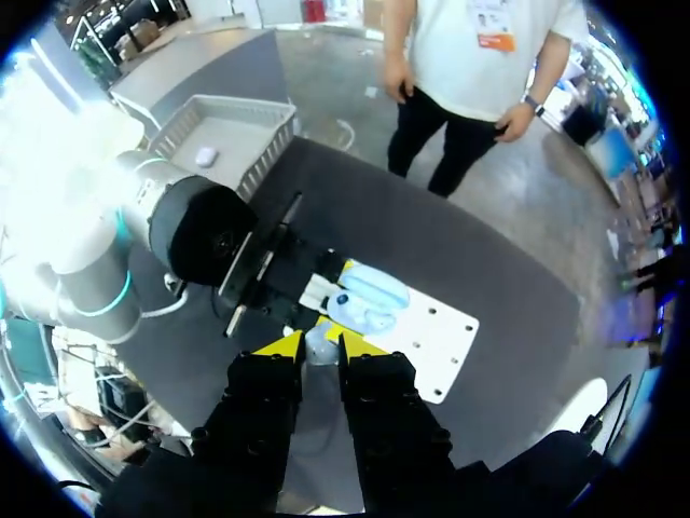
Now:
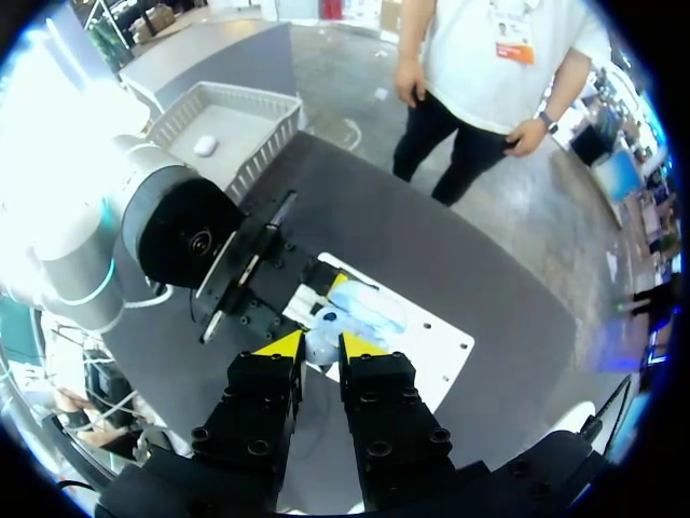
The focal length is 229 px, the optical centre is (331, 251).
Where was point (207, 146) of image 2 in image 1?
[208, 157]
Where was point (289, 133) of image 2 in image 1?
[286, 139]
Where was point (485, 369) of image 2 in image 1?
[492, 350]
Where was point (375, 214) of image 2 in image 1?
[374, 209]
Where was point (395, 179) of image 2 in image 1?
[391, 175]
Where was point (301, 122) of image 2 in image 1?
[296, 127]
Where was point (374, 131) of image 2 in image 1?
[367, 129]
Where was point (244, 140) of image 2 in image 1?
[243, 149]
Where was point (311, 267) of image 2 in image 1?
[321, 257]
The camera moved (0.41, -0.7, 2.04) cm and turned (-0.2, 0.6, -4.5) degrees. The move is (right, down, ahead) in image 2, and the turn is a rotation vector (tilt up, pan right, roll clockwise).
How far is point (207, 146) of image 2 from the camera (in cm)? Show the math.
In image 1: (208, 157)
Lens distortion: too large to triangulate
Estimated depth ≈ 39.7 cm
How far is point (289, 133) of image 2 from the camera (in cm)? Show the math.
In image 1: (286, 139)
Lens distortion: too large to triangulate
Estimated depth ≈ 39.1 cm
